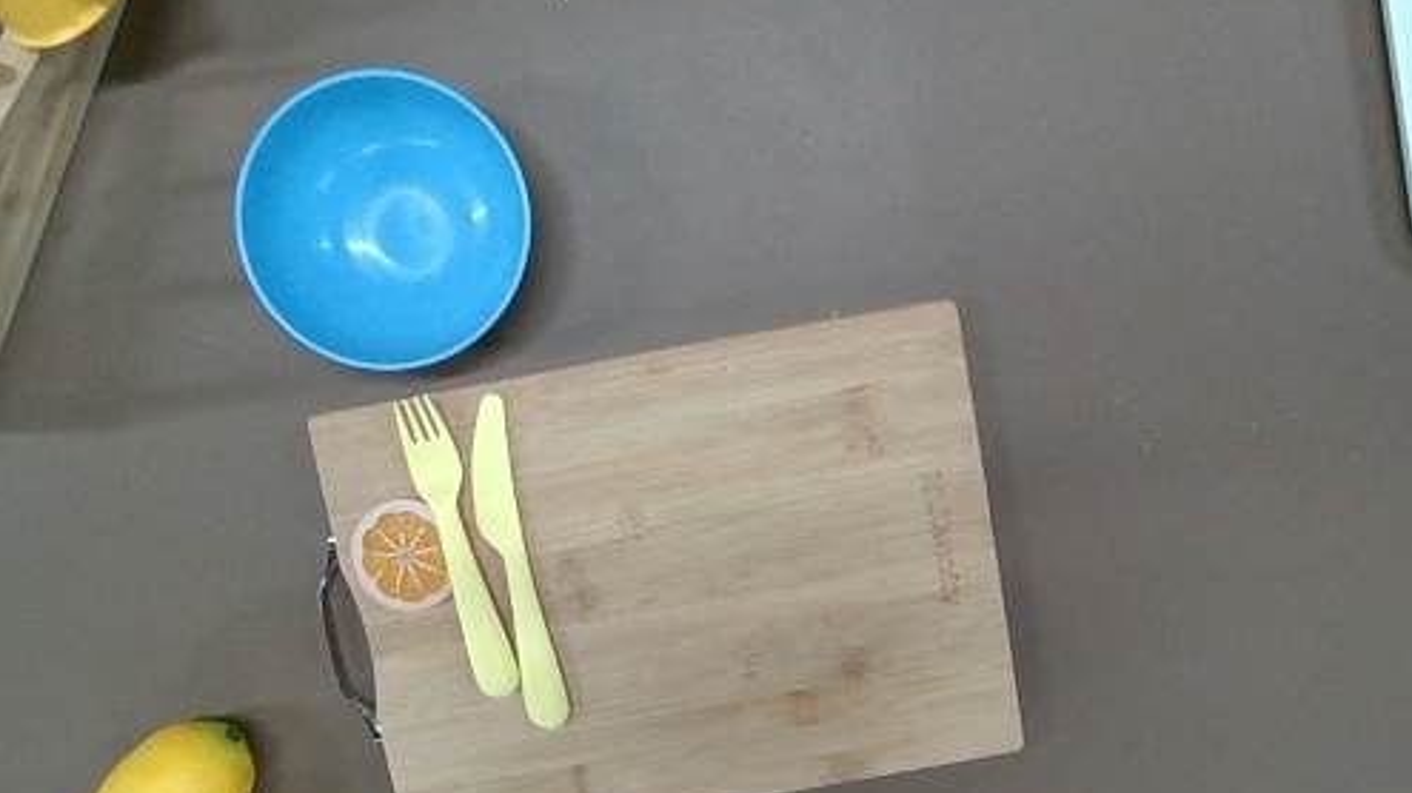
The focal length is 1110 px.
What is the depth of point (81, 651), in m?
0.579
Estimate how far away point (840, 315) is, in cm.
55.9
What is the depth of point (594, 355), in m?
0.562
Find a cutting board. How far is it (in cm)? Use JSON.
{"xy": [688, 569], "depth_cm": 56.2}
